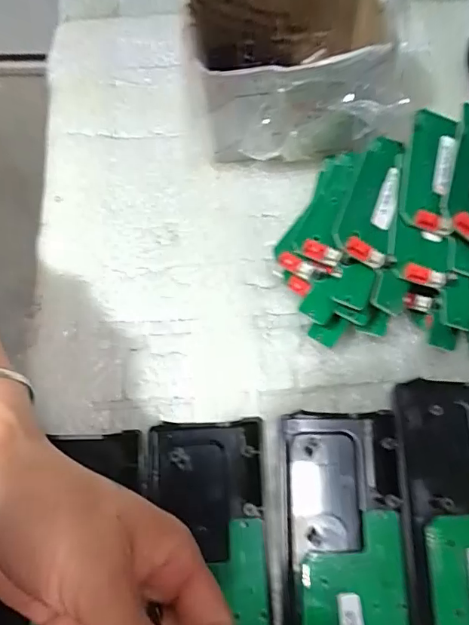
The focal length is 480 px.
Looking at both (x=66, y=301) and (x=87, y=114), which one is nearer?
(x=66, y=301)

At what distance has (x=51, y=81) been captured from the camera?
1.260ft

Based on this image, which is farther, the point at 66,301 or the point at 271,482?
the point at 66,301

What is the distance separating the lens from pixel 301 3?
0.34 m

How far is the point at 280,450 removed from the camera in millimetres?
280

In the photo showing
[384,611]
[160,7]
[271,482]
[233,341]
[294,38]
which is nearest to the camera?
[384,611]

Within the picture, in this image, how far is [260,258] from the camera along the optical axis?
324 millimetres

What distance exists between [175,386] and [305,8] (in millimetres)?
277

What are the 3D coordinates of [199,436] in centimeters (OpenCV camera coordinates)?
(-2.1, 7.3, 27.9)

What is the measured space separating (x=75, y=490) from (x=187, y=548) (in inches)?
2.04

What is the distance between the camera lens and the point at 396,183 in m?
0.30

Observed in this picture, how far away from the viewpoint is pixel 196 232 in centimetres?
33.7

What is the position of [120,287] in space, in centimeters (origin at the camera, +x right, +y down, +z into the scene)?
(-7.5, -1.6, 32.0)

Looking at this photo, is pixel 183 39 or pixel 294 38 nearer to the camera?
pixel 183 39

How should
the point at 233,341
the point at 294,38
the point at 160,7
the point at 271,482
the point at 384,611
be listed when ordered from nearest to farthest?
the point at 384,611
the point at 271,482
the point at 233,341
the point at 294,38
the point at 160,7

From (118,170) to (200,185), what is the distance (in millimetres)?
59

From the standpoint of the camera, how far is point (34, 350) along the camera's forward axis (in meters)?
0.31

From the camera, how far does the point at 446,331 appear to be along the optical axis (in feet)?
0.94

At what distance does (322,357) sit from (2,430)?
18.3 cm

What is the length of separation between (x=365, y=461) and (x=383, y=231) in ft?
0.45

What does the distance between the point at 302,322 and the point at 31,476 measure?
0.608 feet

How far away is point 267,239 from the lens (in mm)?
330

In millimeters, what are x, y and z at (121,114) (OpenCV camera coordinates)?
(-83, -146, 371)
